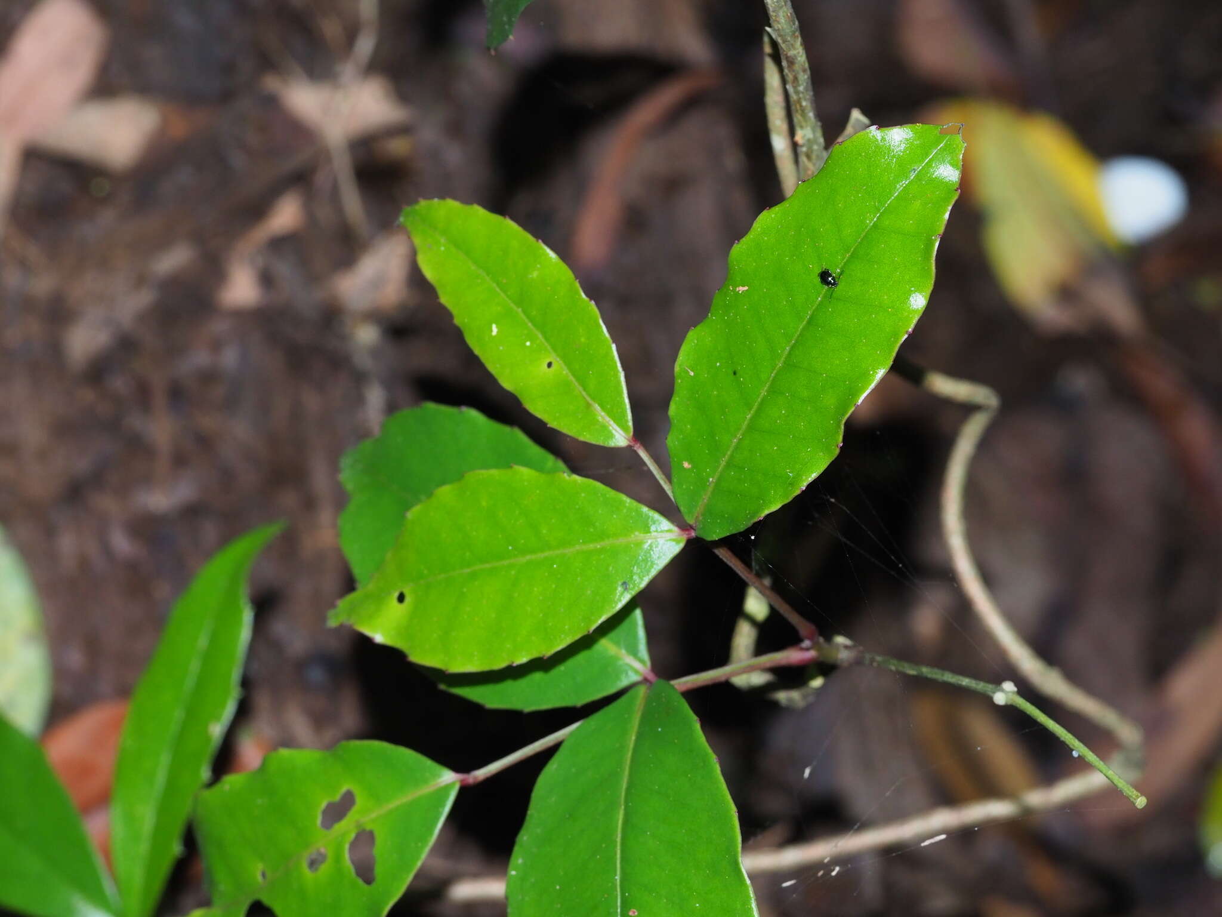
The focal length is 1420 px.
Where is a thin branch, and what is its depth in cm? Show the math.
Location: (872, 834)
Endpoints: (446, 898), (1106, 785)
Span in pixels = √((1106 − 446)² + (898 − 785)²) = 670 px
Actual span ≈ 13.2 cm
Depth = focal length × actual span / span in pixels = 1420 × 13.2 / 670 = 28.0 cm
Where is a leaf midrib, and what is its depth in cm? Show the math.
Location: (795, 342)
Endpoints: (692, 522), (945, 141)
Span in pixels = √((945 − 692)² + (522 − 141)²) = 457 px
Actual span ≈ 6.5 cm
Depth = focal length × actual span / span in pixels = 1420 × 6.5 / 457 = 20.2 cm
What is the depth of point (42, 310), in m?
0.392
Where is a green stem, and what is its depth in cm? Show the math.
Location: (678, 682)
Endpoints: (459, 778), (810, 648)
Span in pixels = √((810 − 459)² + (778 − 648)²) = 374 px
Actual span ≈ 5.6 cm
Depth = focal length × actual span / span in pixels = 1420 × 5.6 / 374 = 21.3 cm
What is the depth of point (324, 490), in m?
0.375
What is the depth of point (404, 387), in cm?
37.9
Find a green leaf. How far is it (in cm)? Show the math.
Location: (808, 323)
Endpoints: (691, 521), (929, 125)
Span in pixels = √((929 − 691)² + (521 − 125)²) = 462 px
Actual span ≈ 6.2 cm
Depth = focal length × actual span / span in pixels = 1420 × 6.2 / 462 = 19.1 cm
